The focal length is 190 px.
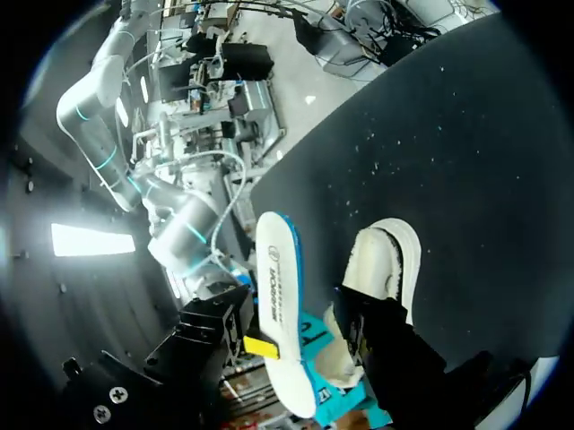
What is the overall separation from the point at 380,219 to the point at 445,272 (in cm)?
11.0

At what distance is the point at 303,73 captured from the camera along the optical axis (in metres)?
1.221

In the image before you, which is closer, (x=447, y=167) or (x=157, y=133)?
(x=447, y=167)

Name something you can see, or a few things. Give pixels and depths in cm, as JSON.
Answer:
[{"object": "shoe", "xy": [395, 255], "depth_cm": 16.9}, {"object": "insole", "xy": [279, 305], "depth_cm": 14.4}]

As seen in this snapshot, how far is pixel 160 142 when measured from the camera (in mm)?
1330

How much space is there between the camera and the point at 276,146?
1926mm

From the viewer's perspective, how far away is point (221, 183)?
1232mm

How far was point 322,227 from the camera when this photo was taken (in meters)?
0.351

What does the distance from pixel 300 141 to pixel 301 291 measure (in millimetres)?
290

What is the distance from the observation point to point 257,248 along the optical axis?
16.4cm

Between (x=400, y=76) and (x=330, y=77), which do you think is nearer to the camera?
(x=400, y=76)

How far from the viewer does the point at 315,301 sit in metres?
0.454

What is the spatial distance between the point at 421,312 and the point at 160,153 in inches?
76.45

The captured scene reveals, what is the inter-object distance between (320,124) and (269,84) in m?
1.980

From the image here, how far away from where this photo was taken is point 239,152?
2.968m

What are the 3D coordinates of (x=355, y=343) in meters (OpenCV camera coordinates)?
(0.029, 0.058, 0.072)

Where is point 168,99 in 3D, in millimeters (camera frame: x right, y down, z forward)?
(-1418, -1370, 1475)

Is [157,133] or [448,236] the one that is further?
[157,133]
